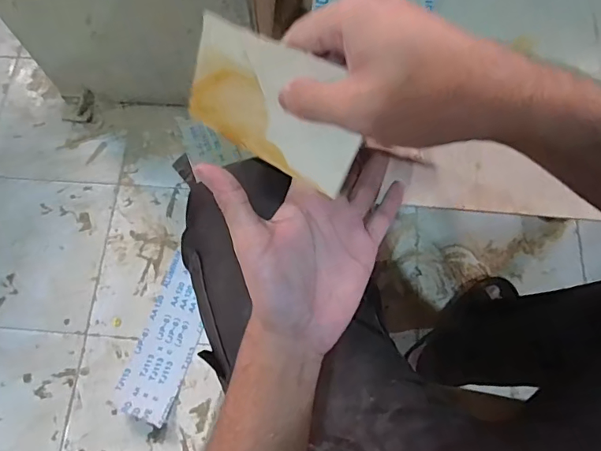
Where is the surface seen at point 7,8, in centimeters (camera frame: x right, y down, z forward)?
(-47.0, -34.9, 74.7)

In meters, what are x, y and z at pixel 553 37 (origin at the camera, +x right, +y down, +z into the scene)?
(0.209, -0.156, 0.396)

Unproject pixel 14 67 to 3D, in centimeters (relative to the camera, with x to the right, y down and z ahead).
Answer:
(-64.1, -35.4, 104.5)

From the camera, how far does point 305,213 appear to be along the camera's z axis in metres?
0.303

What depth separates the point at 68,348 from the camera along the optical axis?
0.841 meters

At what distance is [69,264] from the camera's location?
89.3cm

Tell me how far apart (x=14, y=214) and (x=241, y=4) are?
61.1cm

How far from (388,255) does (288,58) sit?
677 millimetres

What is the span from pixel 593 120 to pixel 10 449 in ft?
3.123

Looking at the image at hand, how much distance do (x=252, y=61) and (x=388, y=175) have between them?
14.5 centimetres

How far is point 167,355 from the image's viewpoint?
0.836 m

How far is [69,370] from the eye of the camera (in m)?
0.830

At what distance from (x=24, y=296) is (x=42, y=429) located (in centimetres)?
24.2

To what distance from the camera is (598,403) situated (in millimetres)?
428

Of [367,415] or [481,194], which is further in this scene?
[367,415]

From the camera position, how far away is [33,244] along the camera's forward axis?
0.914m

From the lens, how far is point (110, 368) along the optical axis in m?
0.827

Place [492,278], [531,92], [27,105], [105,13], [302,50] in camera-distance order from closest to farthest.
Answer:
1. [531,92]
2. [302,50]
3. [105,13]
4. [492,278]
5. [27,105]

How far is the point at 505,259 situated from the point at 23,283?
906 mm

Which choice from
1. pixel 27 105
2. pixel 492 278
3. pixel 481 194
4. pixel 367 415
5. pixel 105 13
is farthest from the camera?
pixel 27 105

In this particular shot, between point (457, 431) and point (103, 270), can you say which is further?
point (103, 270)

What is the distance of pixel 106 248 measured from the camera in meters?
0.907
